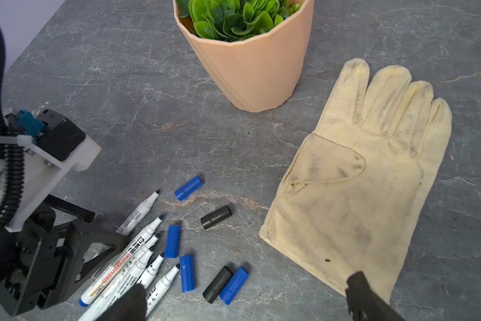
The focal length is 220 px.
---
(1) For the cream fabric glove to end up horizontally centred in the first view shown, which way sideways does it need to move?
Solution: Left.
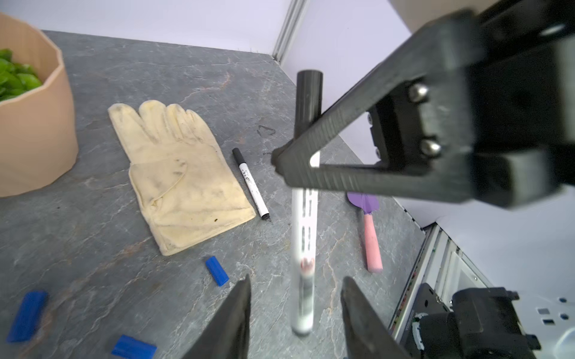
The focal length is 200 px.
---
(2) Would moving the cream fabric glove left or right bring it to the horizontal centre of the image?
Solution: Right.
